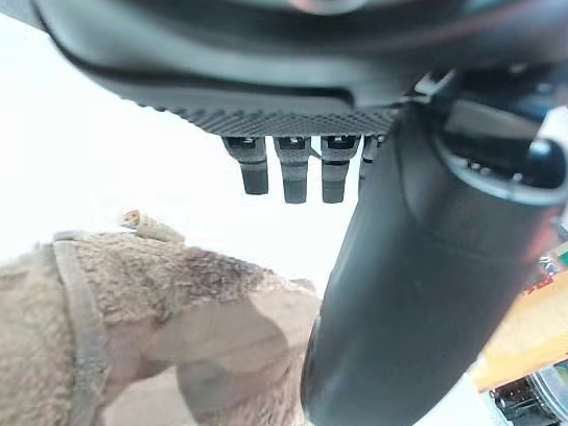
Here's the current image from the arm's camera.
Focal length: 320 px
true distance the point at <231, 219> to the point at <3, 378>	17 centimeters.
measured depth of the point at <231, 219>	25 centimeters.
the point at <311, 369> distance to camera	9 centimeters.
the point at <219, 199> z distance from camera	25 centimeters.
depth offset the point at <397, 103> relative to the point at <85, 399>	-4 centimeters.
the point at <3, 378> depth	8 centimeters.
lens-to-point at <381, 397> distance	7 centimeters.
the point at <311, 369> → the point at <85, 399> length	7 centimeters.
